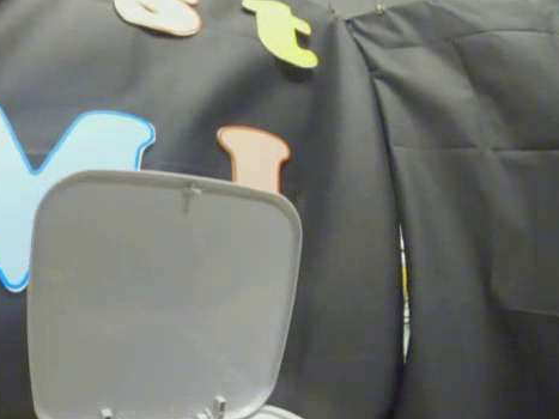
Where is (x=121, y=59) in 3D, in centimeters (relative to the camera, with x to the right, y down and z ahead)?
(-27.4, -35.6, 66.6)

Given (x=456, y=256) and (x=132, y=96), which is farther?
(x=456, y=256)

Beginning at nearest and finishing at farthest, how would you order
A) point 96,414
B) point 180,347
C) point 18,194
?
point 96,414
point 180,347
point 18,194

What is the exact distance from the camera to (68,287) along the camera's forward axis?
0.716 ft

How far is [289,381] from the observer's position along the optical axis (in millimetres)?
756

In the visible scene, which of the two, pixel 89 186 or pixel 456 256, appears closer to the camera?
pixel 89 186

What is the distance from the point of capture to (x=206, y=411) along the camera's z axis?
270mm

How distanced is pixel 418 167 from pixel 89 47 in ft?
2.992

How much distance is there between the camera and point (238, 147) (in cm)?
80.4

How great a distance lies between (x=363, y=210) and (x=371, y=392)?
1.718ft

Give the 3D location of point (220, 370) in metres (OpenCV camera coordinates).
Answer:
(-0.044, 0.149, 0.286)

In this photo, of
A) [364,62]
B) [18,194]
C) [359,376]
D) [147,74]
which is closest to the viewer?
[18,194]

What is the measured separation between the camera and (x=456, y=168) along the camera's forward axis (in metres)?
1.014

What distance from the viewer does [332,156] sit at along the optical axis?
1024 millimetres

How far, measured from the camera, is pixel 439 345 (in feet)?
2.734

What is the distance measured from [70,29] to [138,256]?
0.655 m

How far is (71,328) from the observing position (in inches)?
8.49

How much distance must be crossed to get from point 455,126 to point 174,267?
1.065m

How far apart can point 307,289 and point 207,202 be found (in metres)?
0.620

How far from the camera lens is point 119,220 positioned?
9.63 inches

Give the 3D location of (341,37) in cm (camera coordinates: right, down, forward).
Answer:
(25.5, -68.5, 121.0)

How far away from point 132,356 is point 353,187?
85.7 cm

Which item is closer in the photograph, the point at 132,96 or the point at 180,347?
the point at 180,347
